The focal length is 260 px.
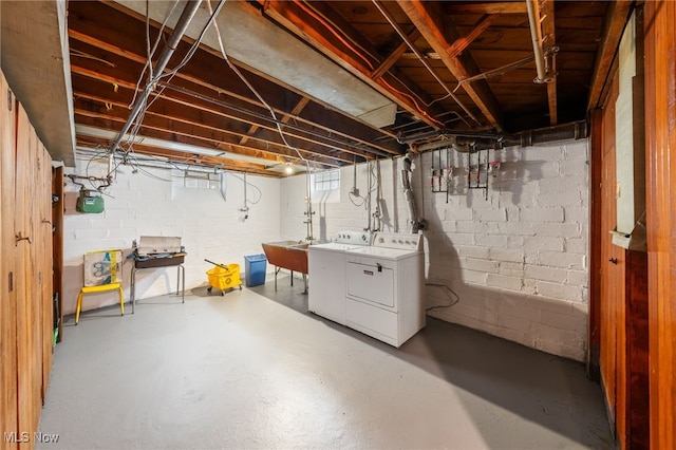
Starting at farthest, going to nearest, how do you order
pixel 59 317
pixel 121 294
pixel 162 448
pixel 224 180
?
pixel 224 180 > pixel 121 294 > pixel 59 317 > pixel 162 448

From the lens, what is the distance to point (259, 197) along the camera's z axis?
5.34 m

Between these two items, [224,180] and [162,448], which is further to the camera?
[224,180]

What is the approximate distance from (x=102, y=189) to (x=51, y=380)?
2.54 m

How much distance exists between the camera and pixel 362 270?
9.20 feet

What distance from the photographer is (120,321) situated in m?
3.17

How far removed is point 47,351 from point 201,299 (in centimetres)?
200

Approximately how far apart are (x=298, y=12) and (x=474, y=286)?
299cm

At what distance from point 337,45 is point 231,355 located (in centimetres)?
263

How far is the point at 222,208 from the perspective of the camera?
484 centimetres

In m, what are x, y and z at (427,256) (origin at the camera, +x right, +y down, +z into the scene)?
(1.15, 0.40, 3.29)

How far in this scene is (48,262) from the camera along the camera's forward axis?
6.80 ft

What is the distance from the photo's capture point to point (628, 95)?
1051mm

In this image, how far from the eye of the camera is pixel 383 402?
72.6 inches

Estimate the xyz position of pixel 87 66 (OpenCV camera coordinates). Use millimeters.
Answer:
(-1552, -984, 1578)

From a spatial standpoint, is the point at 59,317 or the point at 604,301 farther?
the point at 59,317

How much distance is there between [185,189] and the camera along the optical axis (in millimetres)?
4379

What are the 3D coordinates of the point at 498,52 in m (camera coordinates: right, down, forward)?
(1.01, -1.09, 1.61)

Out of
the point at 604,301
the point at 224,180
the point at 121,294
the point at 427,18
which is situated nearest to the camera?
the point at 427,18

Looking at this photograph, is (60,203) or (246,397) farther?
(60,203)

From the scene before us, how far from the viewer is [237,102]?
2223 millimetres

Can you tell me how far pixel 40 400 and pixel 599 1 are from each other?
153 inches

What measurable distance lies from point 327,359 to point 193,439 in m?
1.14
